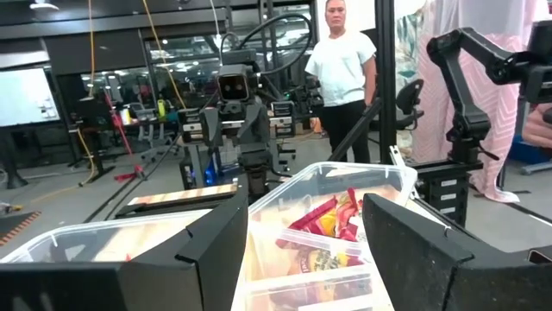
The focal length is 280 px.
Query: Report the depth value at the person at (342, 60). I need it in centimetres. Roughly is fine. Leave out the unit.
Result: 210
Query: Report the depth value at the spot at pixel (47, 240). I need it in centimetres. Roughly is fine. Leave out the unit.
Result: 38
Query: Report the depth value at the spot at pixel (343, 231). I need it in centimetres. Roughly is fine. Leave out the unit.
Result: 34
